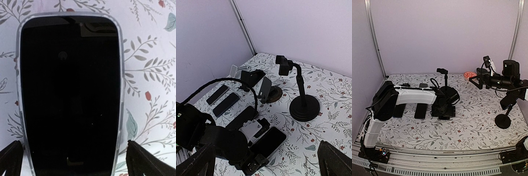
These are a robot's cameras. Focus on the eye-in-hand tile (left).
**Question:** Which ways, and how much each, should the gripper shift so its fingertips land on the phone at pixel [69, 95]?
A: 0 in left; 2 in down; 0 in forward
B: 0 in left; 2 in up; 0 in forward
**Answer:** B

